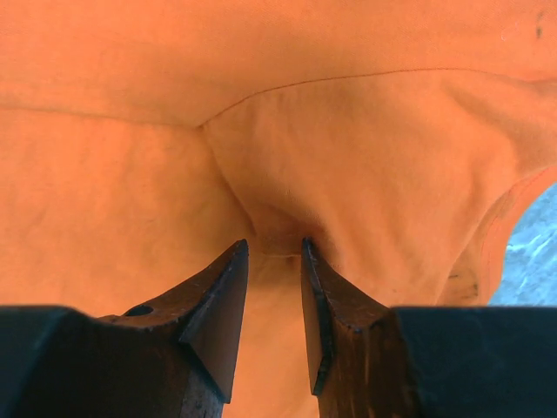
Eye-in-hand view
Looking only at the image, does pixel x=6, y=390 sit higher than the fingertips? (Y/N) N.
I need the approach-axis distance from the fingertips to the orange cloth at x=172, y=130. 0.021 m forward.
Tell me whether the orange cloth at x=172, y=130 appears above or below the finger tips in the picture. Above.
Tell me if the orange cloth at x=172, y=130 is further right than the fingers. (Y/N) N
